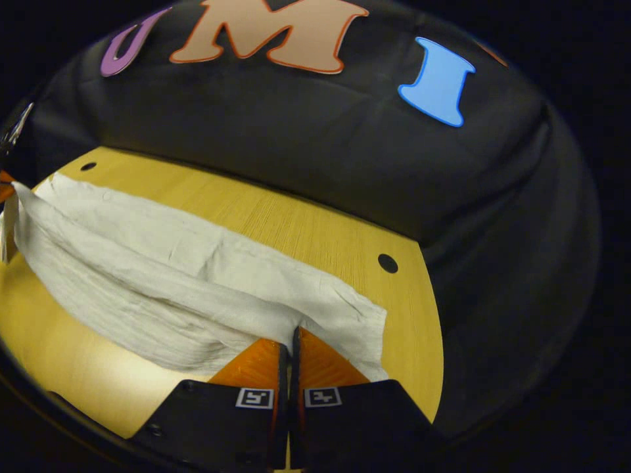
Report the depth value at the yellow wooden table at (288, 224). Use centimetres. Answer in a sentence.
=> Looking through the camera, the yellow wooden table at (288, 224) is about 39.5 cm away.
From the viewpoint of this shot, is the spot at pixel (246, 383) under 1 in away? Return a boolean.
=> False
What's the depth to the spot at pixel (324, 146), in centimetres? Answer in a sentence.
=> The spot at pixel (324, 146) is at a depth of 35.7 cm.
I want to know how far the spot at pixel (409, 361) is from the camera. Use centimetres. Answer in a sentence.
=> The range from the camera to the spot at pixel (409, 361) is 26.8 cm.
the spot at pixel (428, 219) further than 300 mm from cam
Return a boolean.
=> True
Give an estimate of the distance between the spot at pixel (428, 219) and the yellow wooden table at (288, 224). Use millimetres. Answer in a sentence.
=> A string stretched from the spot at pixel (428, 219) to the yellow wooden table at (288, 224) would measure 339 mm.
